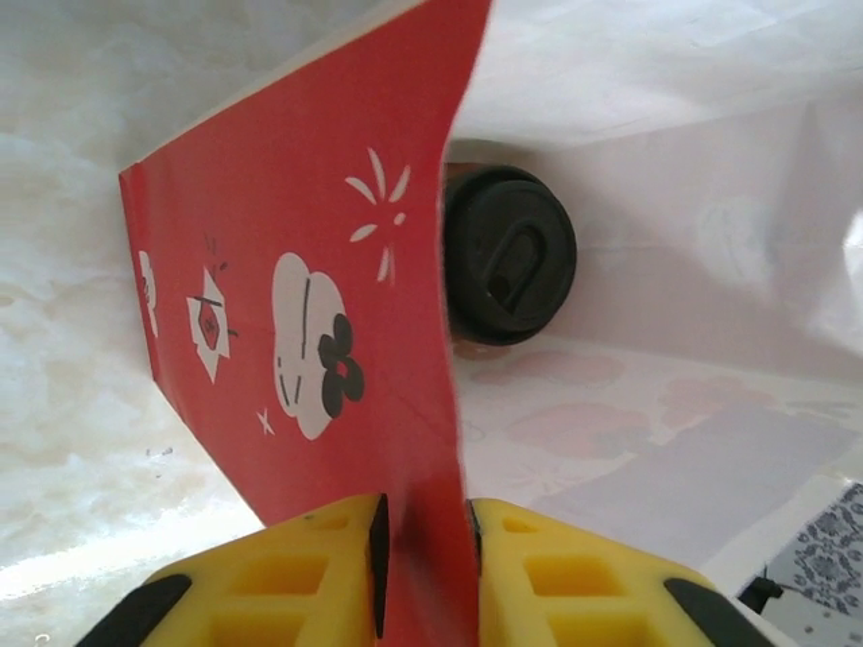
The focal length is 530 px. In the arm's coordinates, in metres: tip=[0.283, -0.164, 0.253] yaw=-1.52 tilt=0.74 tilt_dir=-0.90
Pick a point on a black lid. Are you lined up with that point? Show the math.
Black lid: at (510, 252)
Where the gripper would land, going straight down: (312, 456)
Gap right in the picture ≈ 0.130 m
Gap up in the picture ≈ 0.061 m
Picture right, in the arm's axes = (cos(yaw), sin(yaw)) = (cos(-1.52), sin(-1.52)) = (0.051, -0.999)
Picture up, in the arm's axes = (-sin(yaw), cos(yaw)) = (0.999, 0.051)
Move = gap right × picture right + gap up × picture up = 0.130 × (0.051, -0.999) + 0.061 × (0.999, 0.051) = (0.068, -0.127) m
Target = tip + move = (0.283, -0.164) + (0.068, -0.127) = (0.351, -0.291) m
Length of the move = √(0.068² + (-0.127)²) = 0.144 m
Lined up (within 0.02 m)? 0.144 ≥ 0.02, so no
